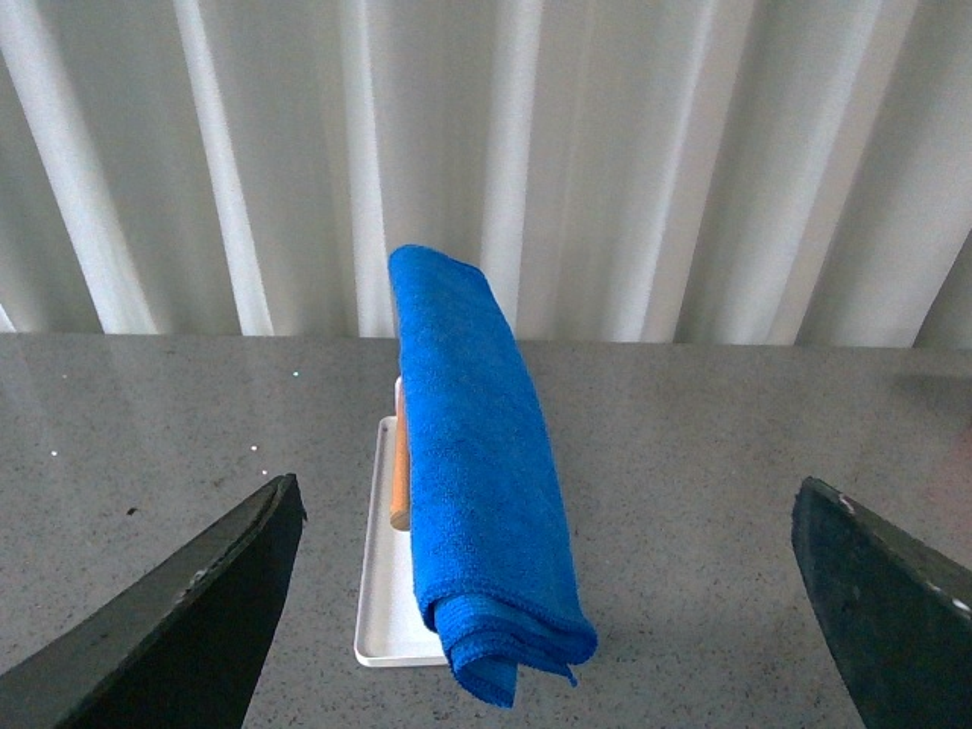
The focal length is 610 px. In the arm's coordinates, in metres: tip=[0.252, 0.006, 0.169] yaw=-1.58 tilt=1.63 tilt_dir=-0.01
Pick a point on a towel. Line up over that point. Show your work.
Towel: at (479, 486)
Where the gripper would land: below the picture
Offset right in the picture ≈ -0.009 m
Offset up in the picture ≈ 0.167 m
Picture right, in the arm's axes = (cos(yaw), sin(yaw)) = (cos(-1.58), sin(-1.58)) = (-0.009, -1.000)
Picture up, in the arm's axes = (-sin(yaw), cos(yaw)) = (1.000, -0.009)
Move = offset right · picture right + offset up · picture up = -0.009 · (-0.009, -1.000) + 0.167 · (1.000, -0.009) = (0.167, 0.007) m
New position = tip + move = (0.252, 0.006) + (0.167, 0.007) = (0.419, 0.013) m
Length of the move = √(0.167² + 0.007²) = 0.167 m
Lined up before moving (within 0.02 m)? 0.167 ≥ 0.02, so no
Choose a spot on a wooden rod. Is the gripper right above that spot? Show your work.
Wooden rod: at (398, 486)
Where the gripper would land: below the picture
Offset right in the picture ≈ -0.052 m
Offset up in the picture ≈ 0.183 m
Picture right, in the arm's axes = (cos(yaw), sin(yaw)) = (cos(-1.58), sin(-1.58)) = (-0.009, -1.000)
Picture up, in the arm's axes = (-sin(yaw), cos(yaw)) = (1.000, -0.009)
Move = offset right · picture right + offset up · picture up = -0.052 · (-0.009, -1.000) + 0.183 · (1.000, -0.009) = (0.183, 0.050) m
New position = tip + move = (0.252, 0.006) + (0.183, 0.050) = (0.435, 0.056) m
Length of the move = √(0.183² + 0.050²) = 0.190 m
Lined up (within 0.02 m)? 0.190 ≥ 0.02, so no
